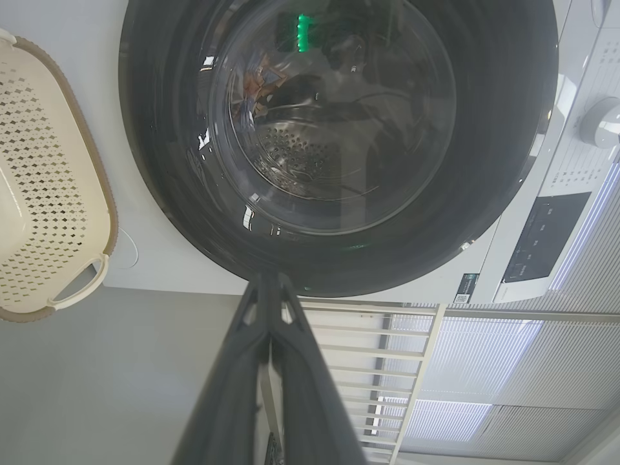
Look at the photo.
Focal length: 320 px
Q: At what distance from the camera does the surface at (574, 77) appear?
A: About 12.7 in.
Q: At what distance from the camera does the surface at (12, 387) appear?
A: About 15.9 in.
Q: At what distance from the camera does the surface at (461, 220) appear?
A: About 15.6 in.
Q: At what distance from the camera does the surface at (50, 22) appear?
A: About 12.7 in.
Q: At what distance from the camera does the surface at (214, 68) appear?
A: About 14.0 in.
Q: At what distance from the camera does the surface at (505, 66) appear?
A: About 12.4 in.
